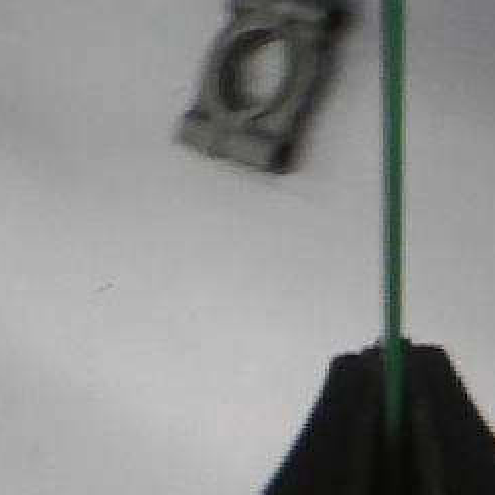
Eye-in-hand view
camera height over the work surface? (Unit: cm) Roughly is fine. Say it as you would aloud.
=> Twenty-two centimetres.
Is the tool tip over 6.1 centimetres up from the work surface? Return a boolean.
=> True.
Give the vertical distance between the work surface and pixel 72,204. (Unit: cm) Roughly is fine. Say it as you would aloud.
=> Zero centimetres.
